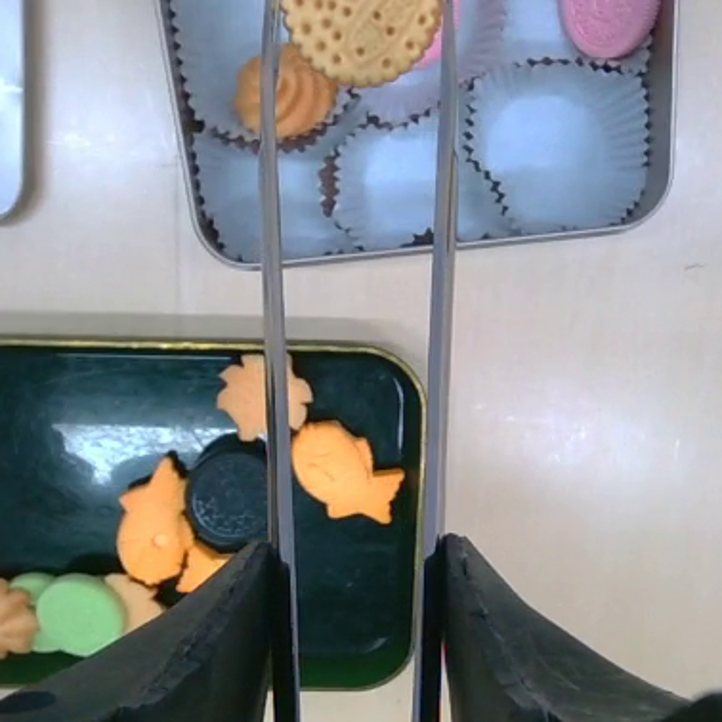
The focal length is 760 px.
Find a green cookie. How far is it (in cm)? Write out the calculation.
Pixel: (79, 608)
Edge pixels: (36, 613), (122, 617)
Size in the image = sqrt((122 - 36)^2 + (617 - 613)^2) = 86 px
Real size ≈ 4.4 cm
Distance from the camera = focal length * real size / size in the image = 760 * 4.4 / 86 = 38.9 cm
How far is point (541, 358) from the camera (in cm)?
36.1
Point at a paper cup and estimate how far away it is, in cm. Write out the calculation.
Pixel: (558, 134)
Edge pixels: (467, 148), (646, 148)
Size in the image = 646 - 467 = 179 px
Real size ≈ 7.4 cm
Distance from the camera = focal length * real size / size in the image = 760 * 7.4 / 179 = 31.4 cm
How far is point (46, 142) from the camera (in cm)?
32.0
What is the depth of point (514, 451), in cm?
37.7
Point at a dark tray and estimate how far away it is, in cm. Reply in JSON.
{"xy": [69, 421], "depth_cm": 35.9}
